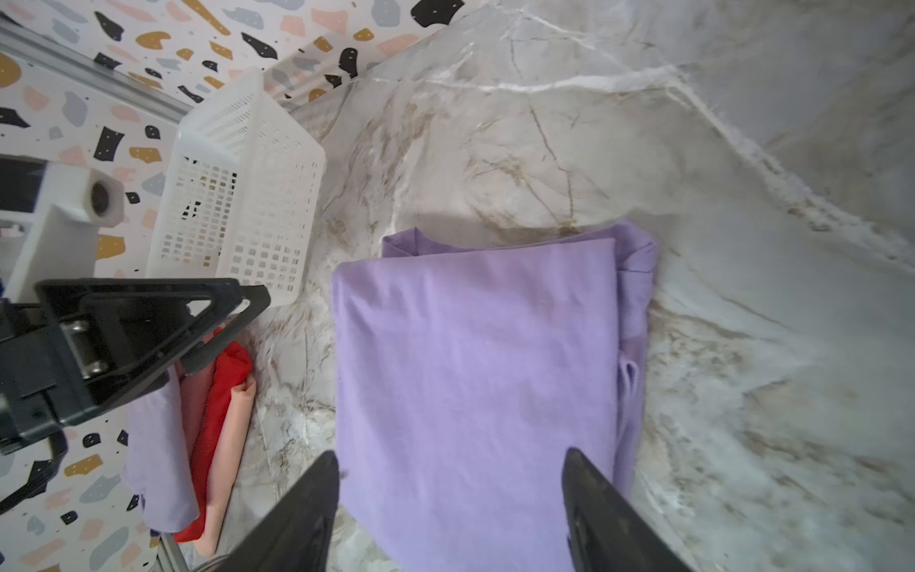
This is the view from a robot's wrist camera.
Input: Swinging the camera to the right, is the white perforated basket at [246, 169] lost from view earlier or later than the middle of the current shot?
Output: earlier
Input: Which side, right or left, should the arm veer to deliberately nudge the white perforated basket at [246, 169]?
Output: left
